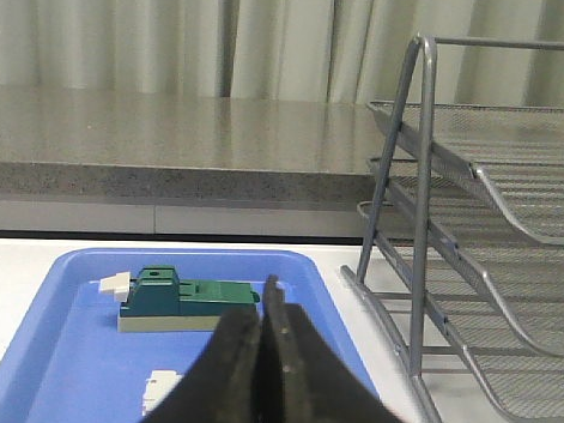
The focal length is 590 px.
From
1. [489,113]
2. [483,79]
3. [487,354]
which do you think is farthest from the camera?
[483,79]

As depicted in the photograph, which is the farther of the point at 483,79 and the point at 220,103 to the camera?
the point at 483,79

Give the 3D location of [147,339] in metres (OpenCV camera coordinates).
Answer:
(-0.116, 0.111, 0.505)

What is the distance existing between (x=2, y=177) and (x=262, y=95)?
0.704 meters

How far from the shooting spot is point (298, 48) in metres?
1.234

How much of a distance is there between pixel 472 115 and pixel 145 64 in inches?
29.34

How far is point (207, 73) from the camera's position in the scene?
1.228 meters

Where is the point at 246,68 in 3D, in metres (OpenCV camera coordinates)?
(-0.076, -0.302, 1.240)

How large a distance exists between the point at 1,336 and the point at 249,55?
2.856 ft

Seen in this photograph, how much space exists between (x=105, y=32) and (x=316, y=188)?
71.4 centimetres

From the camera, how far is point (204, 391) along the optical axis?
0.283 ft

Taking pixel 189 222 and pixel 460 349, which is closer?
pixel 460 349

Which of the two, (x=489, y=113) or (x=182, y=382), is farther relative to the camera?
(x=489, y=113)

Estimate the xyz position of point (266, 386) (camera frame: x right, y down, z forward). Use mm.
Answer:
(-3, 32, 106)

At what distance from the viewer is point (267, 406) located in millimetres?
103

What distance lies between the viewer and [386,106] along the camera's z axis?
0.640m

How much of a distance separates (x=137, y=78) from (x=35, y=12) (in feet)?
0.779

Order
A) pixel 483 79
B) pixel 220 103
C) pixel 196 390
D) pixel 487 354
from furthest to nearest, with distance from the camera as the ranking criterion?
1. pixel 483 79
2. pixel 220 103
3. pixel 487 354
4. pixel 196 390

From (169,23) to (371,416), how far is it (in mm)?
1221

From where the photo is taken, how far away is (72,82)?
1.204m

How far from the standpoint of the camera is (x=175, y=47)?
4.044 ft

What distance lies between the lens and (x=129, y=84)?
4.035 feet

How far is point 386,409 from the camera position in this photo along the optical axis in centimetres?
8.0
